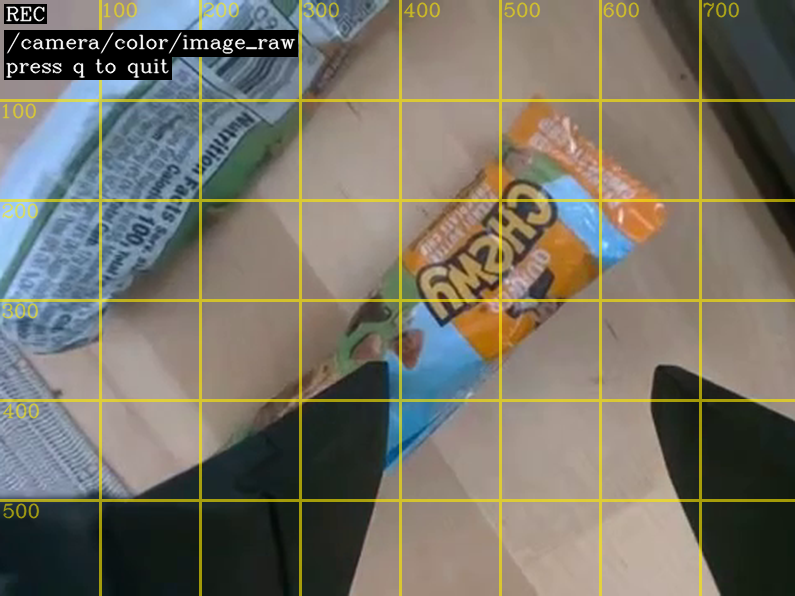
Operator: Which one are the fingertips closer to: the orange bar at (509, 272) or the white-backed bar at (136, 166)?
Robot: The orange bar.
